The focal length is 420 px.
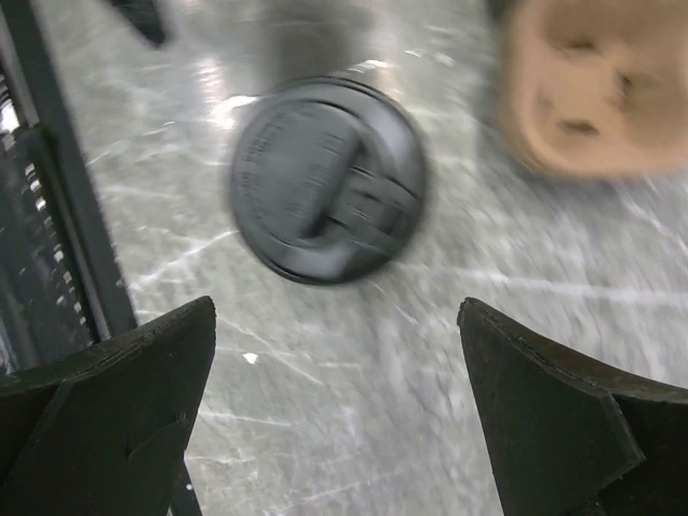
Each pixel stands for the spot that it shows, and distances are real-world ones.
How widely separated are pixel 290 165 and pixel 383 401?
0.200 metres

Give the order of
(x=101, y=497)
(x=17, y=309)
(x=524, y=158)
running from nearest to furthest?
(x=101, y=497), (x=524, y=158), (x=17, y=309)

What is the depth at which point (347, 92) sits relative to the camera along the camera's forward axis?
0.171 metres

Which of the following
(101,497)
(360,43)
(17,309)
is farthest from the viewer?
(17,309)

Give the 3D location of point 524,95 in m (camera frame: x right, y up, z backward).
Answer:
(0.087, 0.081, -0.213)

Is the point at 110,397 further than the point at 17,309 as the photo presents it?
No

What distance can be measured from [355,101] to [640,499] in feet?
0.500

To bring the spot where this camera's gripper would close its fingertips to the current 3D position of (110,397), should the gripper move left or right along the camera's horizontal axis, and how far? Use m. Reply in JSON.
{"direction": "left", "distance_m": 0.044}

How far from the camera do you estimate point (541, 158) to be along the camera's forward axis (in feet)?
0.713

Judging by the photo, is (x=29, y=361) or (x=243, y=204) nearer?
(x=243, y=204)

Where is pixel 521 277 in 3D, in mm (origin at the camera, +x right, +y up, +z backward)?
(118, -15, -292)

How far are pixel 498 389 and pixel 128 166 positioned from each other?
0.284 meters

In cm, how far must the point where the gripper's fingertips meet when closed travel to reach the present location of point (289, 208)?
5.0

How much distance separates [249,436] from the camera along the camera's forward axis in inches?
12.26

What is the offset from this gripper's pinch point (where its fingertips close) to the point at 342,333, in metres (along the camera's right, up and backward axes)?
(-0.002, -0.037, -0.151)

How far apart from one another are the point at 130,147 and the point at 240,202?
0.547 ft

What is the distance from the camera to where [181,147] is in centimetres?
29.0

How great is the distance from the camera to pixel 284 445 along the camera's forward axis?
31.1cm

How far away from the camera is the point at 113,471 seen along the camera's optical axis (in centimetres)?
8.7

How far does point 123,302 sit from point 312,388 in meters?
0.150

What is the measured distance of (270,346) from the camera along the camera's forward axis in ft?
0.995

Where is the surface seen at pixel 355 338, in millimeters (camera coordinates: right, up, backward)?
(2, -58, -301)

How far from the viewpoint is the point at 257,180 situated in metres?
0.173

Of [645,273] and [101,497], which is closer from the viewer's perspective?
[101,497]

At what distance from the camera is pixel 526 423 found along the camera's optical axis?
0.093 metres

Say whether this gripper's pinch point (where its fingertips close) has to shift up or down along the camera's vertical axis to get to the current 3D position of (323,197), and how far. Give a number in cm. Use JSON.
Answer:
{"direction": "up", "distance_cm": 4.2}

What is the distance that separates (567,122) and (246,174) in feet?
0.635
